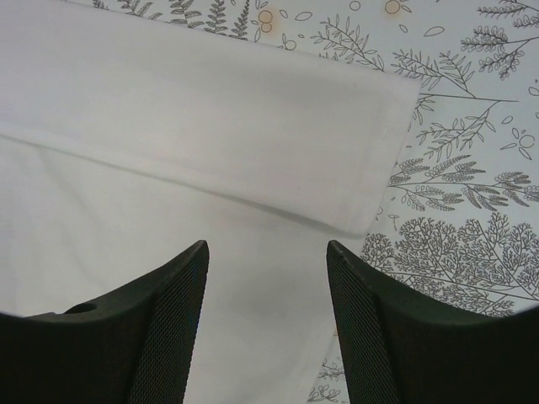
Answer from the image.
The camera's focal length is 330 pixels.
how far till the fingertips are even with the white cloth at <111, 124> 11.9 centimetres
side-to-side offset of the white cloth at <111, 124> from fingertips left 11.5 centimetres
